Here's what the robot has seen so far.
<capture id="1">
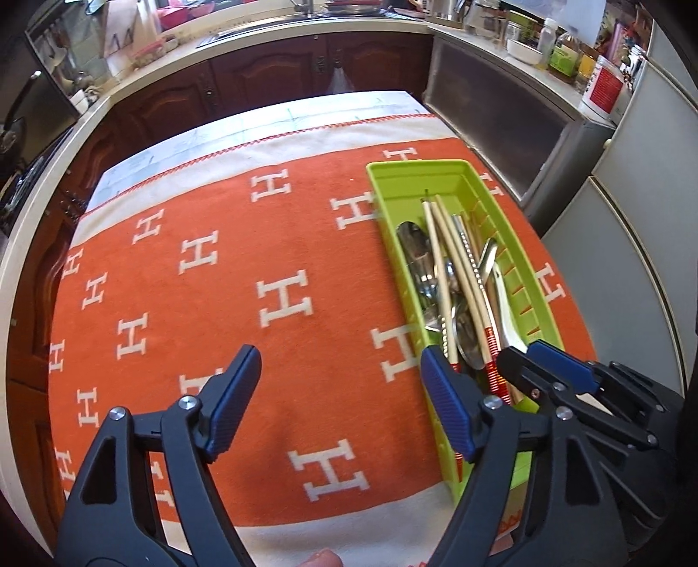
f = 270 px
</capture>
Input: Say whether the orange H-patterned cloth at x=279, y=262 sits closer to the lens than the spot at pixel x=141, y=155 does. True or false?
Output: True.
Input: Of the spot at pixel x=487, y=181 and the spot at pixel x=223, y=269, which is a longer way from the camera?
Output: spot at pixel x=487, y=181
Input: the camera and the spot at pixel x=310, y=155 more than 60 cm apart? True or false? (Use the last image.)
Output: False.
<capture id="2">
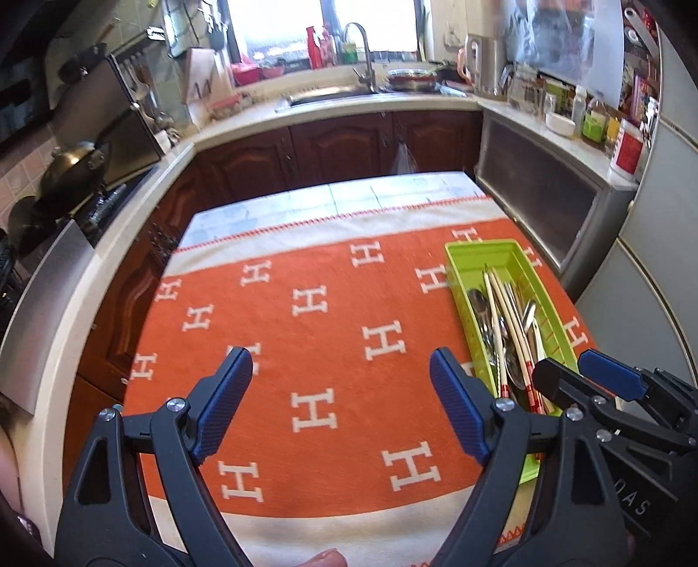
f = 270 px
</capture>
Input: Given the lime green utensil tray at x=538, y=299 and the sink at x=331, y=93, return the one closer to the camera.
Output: lime green utensil tray
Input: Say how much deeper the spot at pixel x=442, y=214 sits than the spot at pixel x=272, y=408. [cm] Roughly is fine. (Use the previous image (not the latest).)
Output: 6
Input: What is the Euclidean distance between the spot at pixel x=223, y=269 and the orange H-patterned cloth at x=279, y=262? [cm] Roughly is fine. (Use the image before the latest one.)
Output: 6
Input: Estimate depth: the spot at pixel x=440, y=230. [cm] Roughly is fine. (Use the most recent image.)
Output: 42
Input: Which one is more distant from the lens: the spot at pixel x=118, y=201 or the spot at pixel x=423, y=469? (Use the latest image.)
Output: spot at pixel x=118, y=201
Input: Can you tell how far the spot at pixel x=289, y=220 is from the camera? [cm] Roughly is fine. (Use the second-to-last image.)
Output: 27
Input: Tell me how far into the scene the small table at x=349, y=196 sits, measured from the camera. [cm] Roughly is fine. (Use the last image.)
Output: 53
